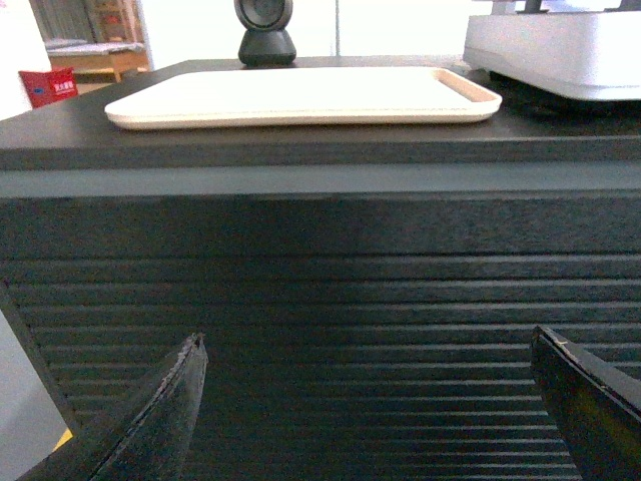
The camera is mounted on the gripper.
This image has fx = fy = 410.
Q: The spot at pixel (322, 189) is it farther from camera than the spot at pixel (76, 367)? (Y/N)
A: N
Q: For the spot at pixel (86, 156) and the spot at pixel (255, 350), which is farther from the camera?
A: the spot at pixel (255, 350)
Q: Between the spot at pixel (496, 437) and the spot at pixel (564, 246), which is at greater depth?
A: the spot at pixel (496, 437)
